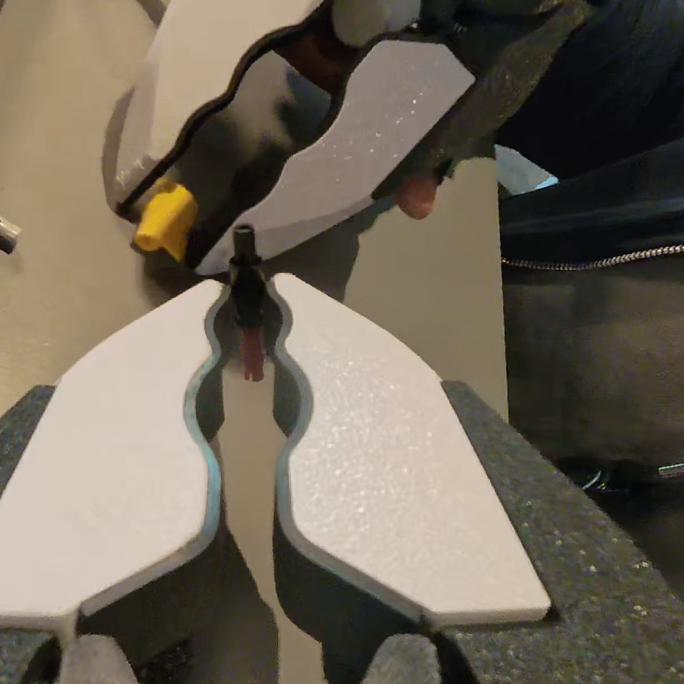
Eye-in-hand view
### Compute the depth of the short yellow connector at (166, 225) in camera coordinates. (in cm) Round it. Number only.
17

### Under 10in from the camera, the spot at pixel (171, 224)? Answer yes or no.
yes

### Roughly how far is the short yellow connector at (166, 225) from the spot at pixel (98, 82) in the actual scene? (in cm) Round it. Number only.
6

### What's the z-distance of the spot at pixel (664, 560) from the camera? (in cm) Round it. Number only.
23

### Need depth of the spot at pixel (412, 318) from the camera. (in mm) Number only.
251

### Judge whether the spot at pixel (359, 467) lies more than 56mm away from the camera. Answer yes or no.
yes

